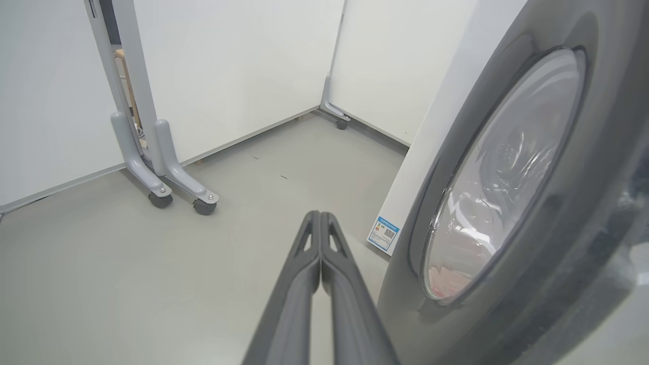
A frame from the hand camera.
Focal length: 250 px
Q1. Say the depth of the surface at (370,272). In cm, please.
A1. Roughly 62.0 centimeters.

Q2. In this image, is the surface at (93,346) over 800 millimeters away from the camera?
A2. No

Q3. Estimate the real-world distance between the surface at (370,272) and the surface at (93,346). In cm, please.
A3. roughly 53.9 centimeters

